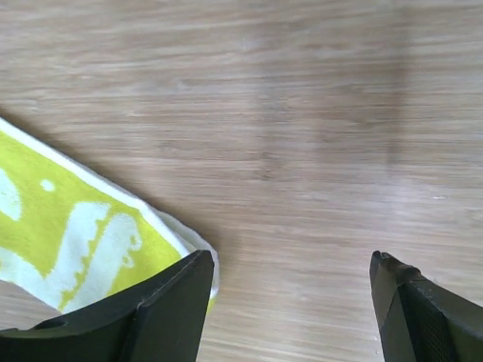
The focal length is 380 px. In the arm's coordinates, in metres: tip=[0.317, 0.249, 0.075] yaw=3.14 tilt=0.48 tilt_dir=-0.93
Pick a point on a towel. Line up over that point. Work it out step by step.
Towel: pixel (73, 239)
Where the gripper would land: (325, 196)
Offset right in the image ≈ -0.174 m
Offset up in the image ≈ -0.051 m
Image right, in the arm's axes = (cos(yaw), sin(yaw)) = (cos(3.14), sin(3.14)) = (-1.000, 0.002)
Image up, in the arm's axes = (-sin(yaw), cos(yaw)) = (-0.002, -1.000)
Move = offset right * image right + offset up * image up = -0.174 * (-1.000, 0.002) + (-0.051) * (-0.002, -1.000) = (0.174, 0.051) m
Target = tip + move = (0.317, 0.249) + (0.174, 0.051) = (0.491, 0.300) m
Distance to move = sqrt(0.174^2 + 0.051^2) = 0.181 m
Lined up already (within 0.02 m)? 0.181 >= 0.02, so no
